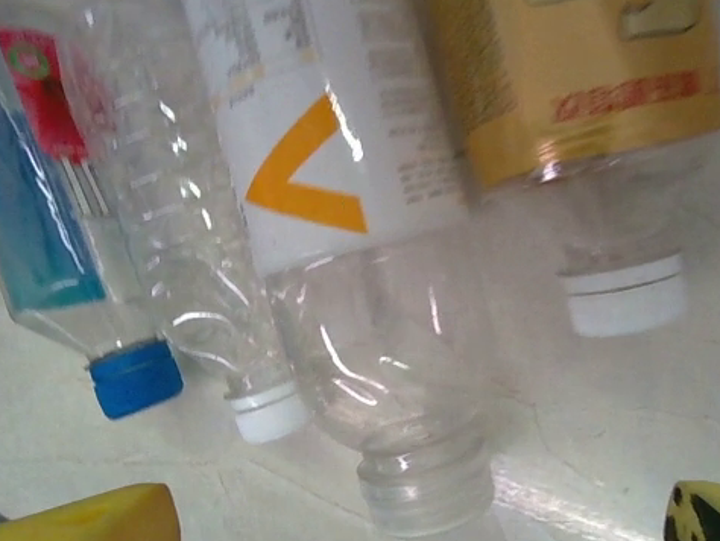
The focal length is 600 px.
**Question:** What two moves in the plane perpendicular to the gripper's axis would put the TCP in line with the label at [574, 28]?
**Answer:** Move the gripper 0.033 m right and 0.067 m up.

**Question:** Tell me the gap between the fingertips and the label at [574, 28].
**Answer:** Estimated at 0.102 m.

